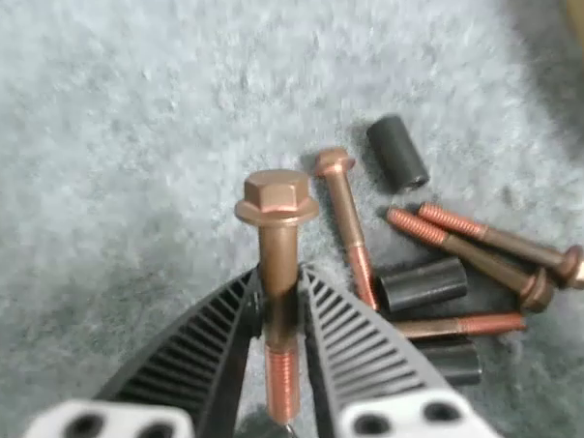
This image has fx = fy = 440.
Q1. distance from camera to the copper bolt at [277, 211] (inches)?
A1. 4.0 inches

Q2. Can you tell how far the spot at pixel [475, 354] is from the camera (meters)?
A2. 0.168 meters

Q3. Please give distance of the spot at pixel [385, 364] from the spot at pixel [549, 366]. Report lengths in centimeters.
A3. 12.6 centimeters

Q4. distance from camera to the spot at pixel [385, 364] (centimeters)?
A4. 8.7 centimeters

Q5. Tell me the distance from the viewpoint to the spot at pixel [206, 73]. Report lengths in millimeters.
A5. 224 millimeters

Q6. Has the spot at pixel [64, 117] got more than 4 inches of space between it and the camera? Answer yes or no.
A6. Yes

